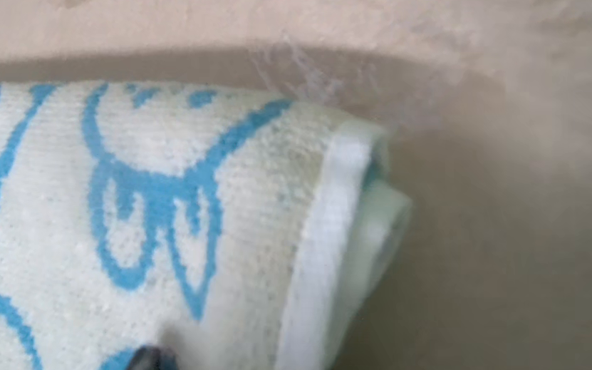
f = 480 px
Question: Depth estimate for pixel 425,1, please.
Answer: 0.100 m, roughly.

Question: What distance is pixel 362,88 from the camera at?
Answer: 0.104 m or so.

Question: Work out how far pixel 449,329 is from the camera's viewpoint.
Answer: Roughly 0.098 m from the viewpoint.

Question: quick check: pixel 149,361 or pixel 49,261 closer to cam?
Answer: The nearer one is pixel 149,361.

Question: What depth would a depth sensor at the camera report for pixel 412,212?
Answer: It's roughly 0.100 m from the lens.

Question: Please determine how far apart pixel 449,329 and pixel 425,1 are.
Answer: Roughly 0.059 m in a straight line.

Question: What's the z-distance of pixel 96,346 from the camera?
Answer: That's 0.104 m.

